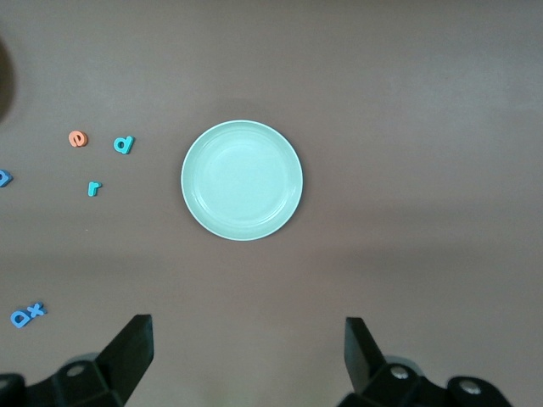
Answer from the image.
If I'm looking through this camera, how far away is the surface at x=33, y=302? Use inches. 24 inches.
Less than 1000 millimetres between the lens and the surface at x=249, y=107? Yes.
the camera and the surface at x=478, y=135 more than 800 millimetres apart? No.
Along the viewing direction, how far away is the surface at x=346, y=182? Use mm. 566 millimetres.
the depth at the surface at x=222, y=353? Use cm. 62 centimetres.
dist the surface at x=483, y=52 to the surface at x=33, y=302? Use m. 0.90 metres.
